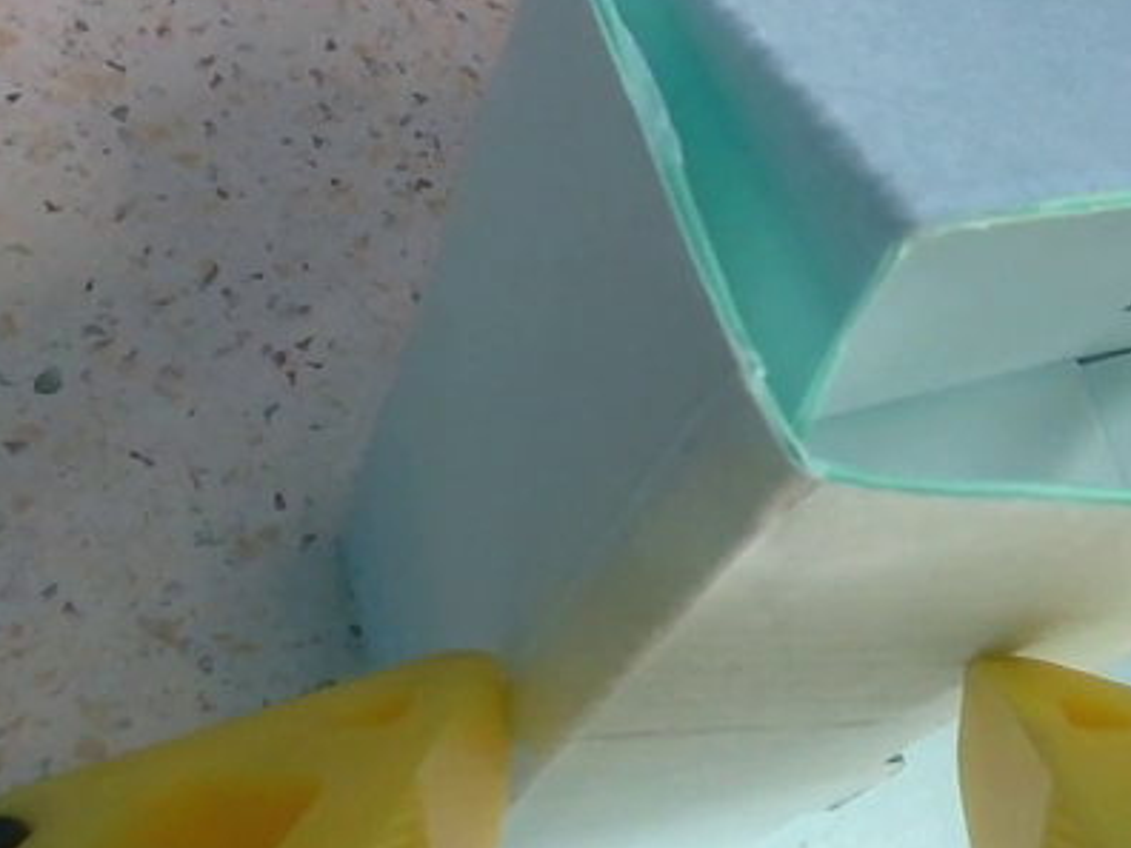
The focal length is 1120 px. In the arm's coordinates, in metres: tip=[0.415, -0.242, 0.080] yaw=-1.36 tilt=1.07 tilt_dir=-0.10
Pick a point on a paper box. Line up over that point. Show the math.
Paper box: at (829, 255)
Where the gripper would land: (734, 712)
Gap right in the picture ≈ -0.018 m (measured parallel to the ground, though from here the point appears right of the landing spot)
Gap up in the picture ≈ 0.016 m
Picture right, in the arm's axes = (cos(yaw), sin(yaw)) = (cos(-1.36), sin(-1.36)) = (0.209, -0.978)
Picture up, in the arm's axes = (-sin(yaw), cos(yaw)) = (0.978, 0.209)
Move = gap right × picture right + gap up × picture up = -0.018 × (0.209, -0.978) + 0.016 × (0.978, 0.209) = (0.012, 0.021) m
Goal = tip + move = (0.415, -0.242) + (0.012, 0.021) = (0.427, -0.221) m
Distance to move = √(0.012² + 0.021²) = 0.024 m
Lined up already (within 0.02 m)? 0.024 ≥ 0.02, so no
